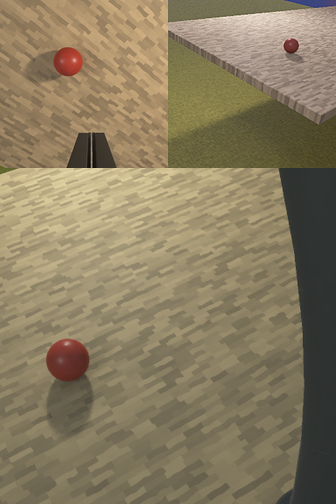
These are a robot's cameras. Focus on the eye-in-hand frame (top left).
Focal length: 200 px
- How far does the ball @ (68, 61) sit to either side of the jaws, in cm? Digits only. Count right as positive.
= -4.2
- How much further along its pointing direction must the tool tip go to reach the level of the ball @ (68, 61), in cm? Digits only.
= 25.5
